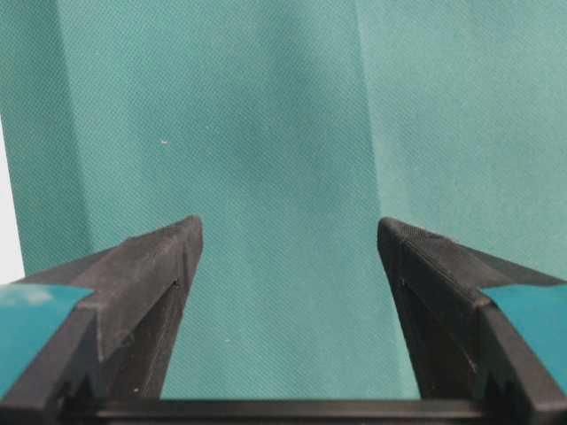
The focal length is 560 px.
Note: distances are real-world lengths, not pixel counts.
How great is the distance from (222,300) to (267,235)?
0.110 feet

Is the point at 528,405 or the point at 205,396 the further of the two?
the point at 205,396

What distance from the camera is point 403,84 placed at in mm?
234

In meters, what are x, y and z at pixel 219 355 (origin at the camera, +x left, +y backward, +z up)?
(0.023, -0.237, -0.062)

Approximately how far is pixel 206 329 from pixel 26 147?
108 mm

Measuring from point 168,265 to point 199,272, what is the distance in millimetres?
100

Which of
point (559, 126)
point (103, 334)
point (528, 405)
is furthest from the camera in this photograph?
point (559, 126)

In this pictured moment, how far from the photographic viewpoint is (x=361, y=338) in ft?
0.776

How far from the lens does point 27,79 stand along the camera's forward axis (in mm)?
235

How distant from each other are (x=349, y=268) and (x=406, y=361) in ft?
0.150

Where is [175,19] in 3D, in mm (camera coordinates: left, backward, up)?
(41, -234, 79)

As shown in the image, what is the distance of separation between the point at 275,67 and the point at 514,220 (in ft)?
0.388

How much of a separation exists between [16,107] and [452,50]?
18.3cm

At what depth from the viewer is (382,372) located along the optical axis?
0.776 feet

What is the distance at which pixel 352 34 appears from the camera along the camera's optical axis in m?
0.233

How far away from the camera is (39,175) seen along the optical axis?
0.235 meters

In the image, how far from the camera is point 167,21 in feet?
0.768

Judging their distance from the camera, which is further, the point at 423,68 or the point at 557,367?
the point at 423,68

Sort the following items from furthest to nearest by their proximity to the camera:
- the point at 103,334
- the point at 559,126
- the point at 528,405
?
the point at 559,126 → the point at 103,334 → the point at 528,405

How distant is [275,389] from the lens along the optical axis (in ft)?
0.778

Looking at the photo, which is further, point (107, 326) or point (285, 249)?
point (285, 249)

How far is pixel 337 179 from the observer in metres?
0.235

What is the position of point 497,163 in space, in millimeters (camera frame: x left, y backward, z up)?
(-93, -234, 19)
